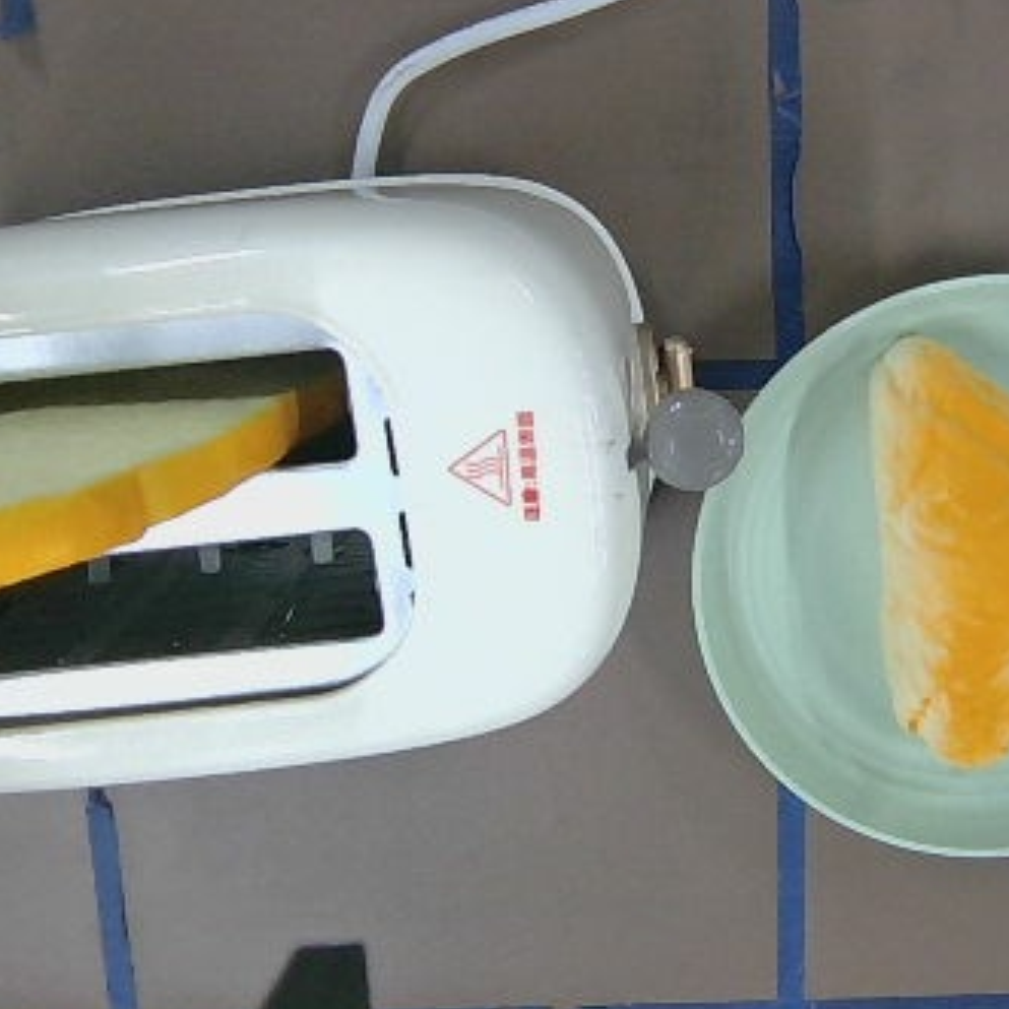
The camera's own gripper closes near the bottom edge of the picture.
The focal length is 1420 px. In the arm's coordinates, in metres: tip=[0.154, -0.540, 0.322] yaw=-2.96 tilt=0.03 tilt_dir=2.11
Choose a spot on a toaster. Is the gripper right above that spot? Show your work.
Toaster: pixel (406, 589)
Spot straight below the gripper: (713, 499)
Error right in the image ≈ -0.074 m
Error up in the image ≈ 0.005 m (measured in the arm's xy plane; from this camera angle, the point appears below the landing spot)
Image right, in the arm's axes = (cos(yaw), sin(yaw)) = (cos(-2.96), sin(-2.96)) = (-0.984, -0.181)
Image up, in the arm's axes = (-sin(yaw), cos(yaw)) = (0.181, -0.984)
Move = error right · image right + error up · image up = -0.074 · (-0.984, -0.181) + 0.005 · (0.181, -0.984) = (0.074, 0.008) m
New position = tip + move = (0.154, -0.540) + (0.074, 0.008) = (0.228, -0.532) m
Distance to move = √(0.074² + 0.008²) = 0.074 m
Lined up (within 0.02 m)? 0.074 ≥ 0.02, so no
